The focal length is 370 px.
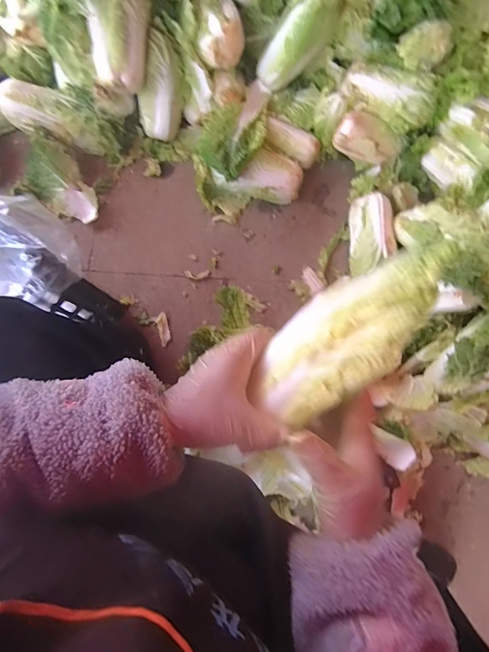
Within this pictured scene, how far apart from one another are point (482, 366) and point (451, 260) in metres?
0.186

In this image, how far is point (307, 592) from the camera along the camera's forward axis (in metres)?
0.256

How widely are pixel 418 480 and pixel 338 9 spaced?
87.1 centimetres

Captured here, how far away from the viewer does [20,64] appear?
2.574ft

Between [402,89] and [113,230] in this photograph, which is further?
[113,230]

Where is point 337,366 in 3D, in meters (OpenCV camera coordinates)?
(0.068, 0.029, 0.267)

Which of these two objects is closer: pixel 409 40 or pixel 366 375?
pixel 366 375

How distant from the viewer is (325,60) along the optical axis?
2.442 ft

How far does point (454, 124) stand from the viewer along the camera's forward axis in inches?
26.87

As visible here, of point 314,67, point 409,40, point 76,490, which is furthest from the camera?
point 314,67

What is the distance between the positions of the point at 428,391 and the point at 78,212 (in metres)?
0.812

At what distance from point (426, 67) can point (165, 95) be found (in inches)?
19.68

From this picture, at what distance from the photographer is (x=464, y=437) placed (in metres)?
0.705

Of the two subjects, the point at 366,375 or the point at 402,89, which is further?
the point at 402,89

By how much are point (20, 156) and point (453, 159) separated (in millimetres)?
911

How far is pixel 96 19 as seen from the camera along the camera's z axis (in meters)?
0.643

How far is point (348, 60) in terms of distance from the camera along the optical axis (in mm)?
744

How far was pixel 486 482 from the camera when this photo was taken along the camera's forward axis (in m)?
0.703

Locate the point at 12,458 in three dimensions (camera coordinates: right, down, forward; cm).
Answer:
(-15.5, 8.8, 24.6)

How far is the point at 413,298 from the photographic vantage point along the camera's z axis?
0.819ft

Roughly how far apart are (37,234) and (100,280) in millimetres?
240

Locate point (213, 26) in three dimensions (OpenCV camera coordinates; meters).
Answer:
(-0.056, -0.546, 0.671)

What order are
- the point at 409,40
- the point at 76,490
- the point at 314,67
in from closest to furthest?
the point at 76,490, the point at 409,40, the point at 314,67
